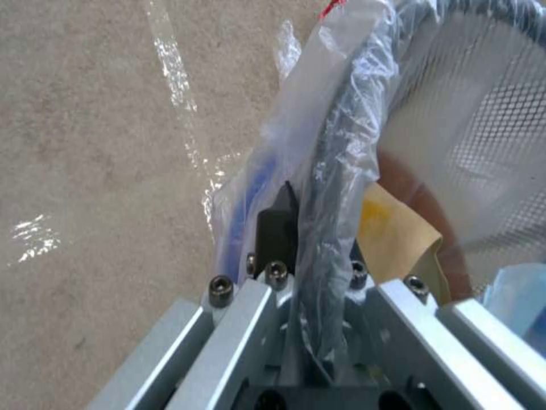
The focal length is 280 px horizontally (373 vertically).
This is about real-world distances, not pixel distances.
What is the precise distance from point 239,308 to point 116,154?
451 millimetres

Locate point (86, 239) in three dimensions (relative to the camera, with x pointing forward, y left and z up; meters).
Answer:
(0.402, 0.273, -0.040)

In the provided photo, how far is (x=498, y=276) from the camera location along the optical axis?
0.19 metres

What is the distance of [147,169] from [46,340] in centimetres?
22.2

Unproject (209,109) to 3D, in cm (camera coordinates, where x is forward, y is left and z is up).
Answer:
(53.7, 12.3, 13.7)

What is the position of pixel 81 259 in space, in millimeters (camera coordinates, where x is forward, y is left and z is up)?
(393, 275, -60)

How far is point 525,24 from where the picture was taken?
0.11 metres

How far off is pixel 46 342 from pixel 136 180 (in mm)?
203

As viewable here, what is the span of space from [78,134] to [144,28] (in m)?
0.20

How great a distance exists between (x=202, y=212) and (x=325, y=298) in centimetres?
41.7

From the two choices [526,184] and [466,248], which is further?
[466,248]

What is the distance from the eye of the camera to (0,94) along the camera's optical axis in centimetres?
40.5

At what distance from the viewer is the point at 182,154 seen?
0.49 m

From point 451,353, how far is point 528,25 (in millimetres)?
115

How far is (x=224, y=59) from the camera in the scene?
0.58 metres

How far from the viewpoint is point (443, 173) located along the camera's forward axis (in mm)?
186

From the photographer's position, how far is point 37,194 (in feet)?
1.28

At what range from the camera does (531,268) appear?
0.589 ft

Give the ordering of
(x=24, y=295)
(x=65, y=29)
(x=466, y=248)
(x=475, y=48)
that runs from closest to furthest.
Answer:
(x=475, y=48), (x=466, y=248), (x=24, y=295), (x=65, y=29)

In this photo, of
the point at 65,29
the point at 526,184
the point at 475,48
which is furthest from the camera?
the point at 65,29

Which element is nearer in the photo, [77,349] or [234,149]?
[77,349]

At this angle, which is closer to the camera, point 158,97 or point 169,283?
point 169,283

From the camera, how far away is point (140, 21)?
52.5 cm
